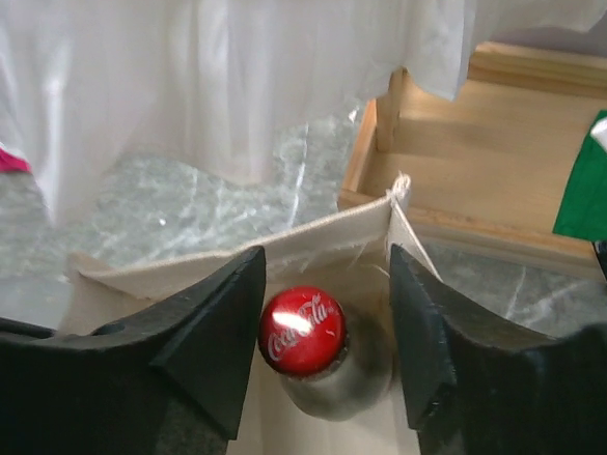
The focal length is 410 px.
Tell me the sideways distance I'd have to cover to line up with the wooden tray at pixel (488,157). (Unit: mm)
168 millimeters to the right.

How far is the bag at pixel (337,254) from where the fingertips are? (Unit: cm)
About 3.4 centimeters.

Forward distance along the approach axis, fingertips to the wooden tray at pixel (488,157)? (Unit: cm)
About 25.2 centimeters.

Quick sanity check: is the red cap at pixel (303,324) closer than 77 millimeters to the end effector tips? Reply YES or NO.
YES.

